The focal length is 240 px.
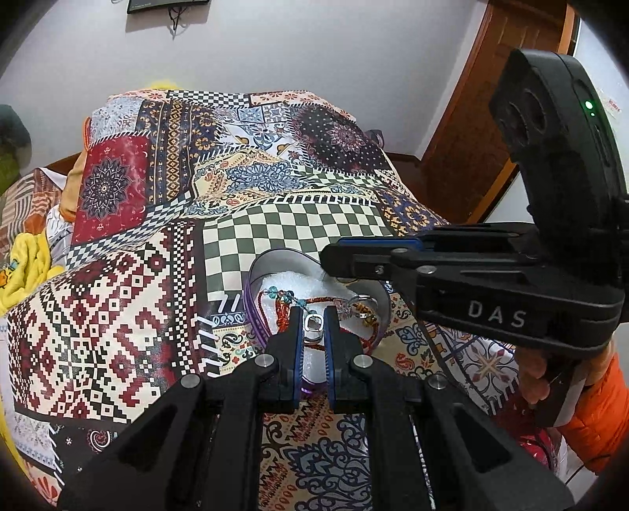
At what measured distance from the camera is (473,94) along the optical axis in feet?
4.174

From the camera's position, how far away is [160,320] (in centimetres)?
14.5

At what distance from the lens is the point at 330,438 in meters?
0.111

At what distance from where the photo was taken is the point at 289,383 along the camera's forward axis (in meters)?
0.072

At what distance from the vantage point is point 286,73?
1.057m

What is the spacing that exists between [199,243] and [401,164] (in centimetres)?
210.4

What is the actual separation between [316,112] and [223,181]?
1.299 feet

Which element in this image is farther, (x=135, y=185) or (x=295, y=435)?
(x=135, y=185)

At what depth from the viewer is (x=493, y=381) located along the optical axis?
0.497 ft

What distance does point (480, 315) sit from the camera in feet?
0.195

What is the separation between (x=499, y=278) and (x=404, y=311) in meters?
0.139

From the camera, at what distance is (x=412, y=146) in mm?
1917

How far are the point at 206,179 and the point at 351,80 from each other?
53.82 inches

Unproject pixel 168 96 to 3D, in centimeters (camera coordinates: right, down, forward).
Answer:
(-37.2, -39.8, 43.2)

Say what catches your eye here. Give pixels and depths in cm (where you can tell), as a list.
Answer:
- small silver ring [313, 322]
- patchwork quilt [130, 315]: 13.3 cm
- red beaded strand [315, 302]
- purple heart-shaped jewelry box [260, 271]: 15.8 cm

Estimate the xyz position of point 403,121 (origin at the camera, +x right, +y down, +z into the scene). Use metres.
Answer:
(0.710, -1.064, 1.649)

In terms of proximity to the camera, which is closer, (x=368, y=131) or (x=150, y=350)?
(x=150, y=350)

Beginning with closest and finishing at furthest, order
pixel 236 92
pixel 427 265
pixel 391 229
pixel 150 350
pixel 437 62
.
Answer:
pixel 427 265 → pixel 150 350 → pixel 391 229 → pixel 236 92 → pixel 437 62
